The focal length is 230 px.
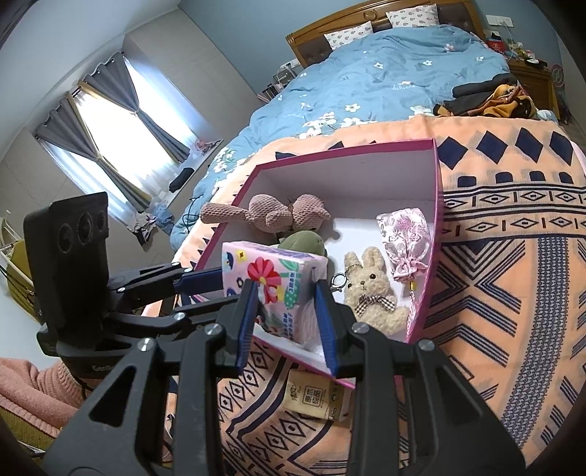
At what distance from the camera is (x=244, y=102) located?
2531 millimetres

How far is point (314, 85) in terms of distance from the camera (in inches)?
50.79

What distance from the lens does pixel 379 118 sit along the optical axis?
590 mm

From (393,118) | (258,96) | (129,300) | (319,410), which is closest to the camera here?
(129,300)

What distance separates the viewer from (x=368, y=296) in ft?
0.708

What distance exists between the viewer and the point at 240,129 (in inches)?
100.73

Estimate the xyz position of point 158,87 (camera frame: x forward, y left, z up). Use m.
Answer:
(1.943, 1.479, 1.673)

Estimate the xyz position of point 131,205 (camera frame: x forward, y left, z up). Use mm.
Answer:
(2100, 1708, 272)

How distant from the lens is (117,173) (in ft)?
6.122

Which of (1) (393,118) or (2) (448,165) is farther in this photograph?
(1) (393,118)

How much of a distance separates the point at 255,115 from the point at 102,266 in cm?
149.8

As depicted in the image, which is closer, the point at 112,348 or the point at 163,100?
the point at 112,348

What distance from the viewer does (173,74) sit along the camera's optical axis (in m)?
1.863

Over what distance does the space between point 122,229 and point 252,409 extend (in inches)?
86.59

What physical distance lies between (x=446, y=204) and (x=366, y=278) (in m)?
0.155

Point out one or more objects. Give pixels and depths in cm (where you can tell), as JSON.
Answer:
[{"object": "orange patterned blanket", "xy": [505, 293]}, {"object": "tissue pack", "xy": [273, 278], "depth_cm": 12.3}, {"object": "beige bunny", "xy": [366, 289], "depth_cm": 22.2}, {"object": "box", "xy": [437, 204], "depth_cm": 15.3}, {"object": "floral pouch", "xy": [404, 238], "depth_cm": 23.2}]

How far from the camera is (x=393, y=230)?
0.240 meters

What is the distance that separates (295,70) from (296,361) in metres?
2.564
